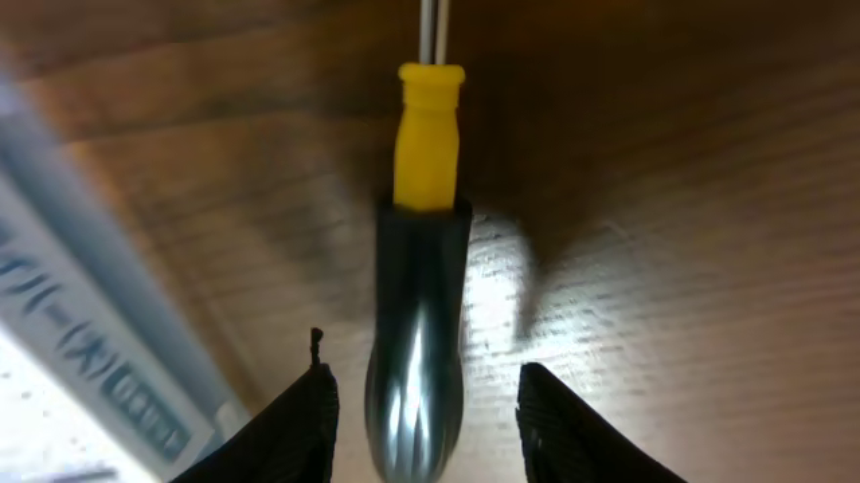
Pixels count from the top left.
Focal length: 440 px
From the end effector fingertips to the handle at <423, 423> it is 0.009 m.
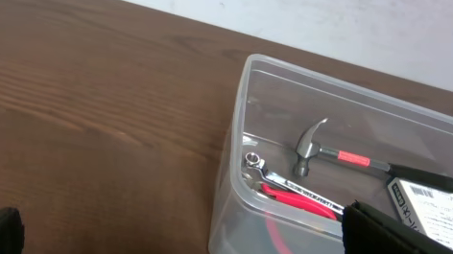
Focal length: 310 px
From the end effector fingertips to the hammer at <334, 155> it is 0.300 m.
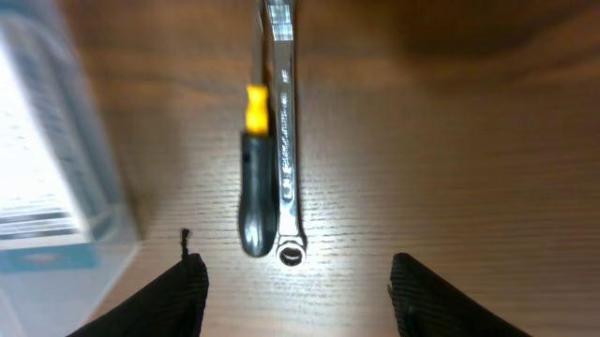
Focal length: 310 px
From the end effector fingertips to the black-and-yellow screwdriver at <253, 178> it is 0.075 m.
